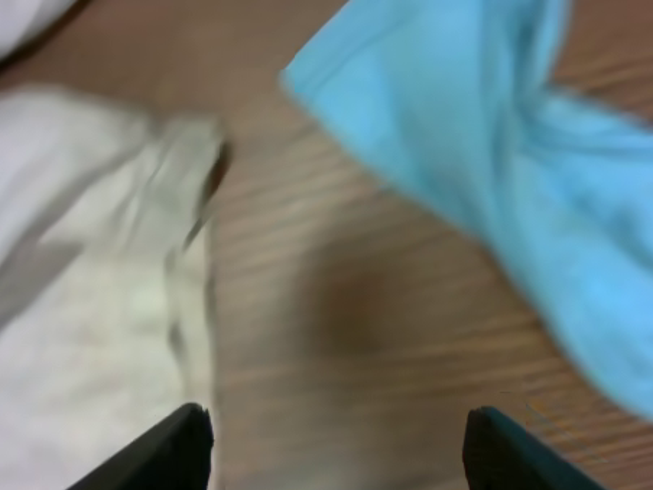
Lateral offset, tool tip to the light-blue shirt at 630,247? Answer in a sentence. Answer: The lateral offset of the light-blue shirt at 630,247 from the gripper fingertips is 0.144 m to the right.
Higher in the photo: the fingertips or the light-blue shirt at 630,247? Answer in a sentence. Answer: The light-blue shirt at 630,247 is higher in the photo.
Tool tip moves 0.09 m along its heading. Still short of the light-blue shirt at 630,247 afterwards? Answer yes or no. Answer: Yes
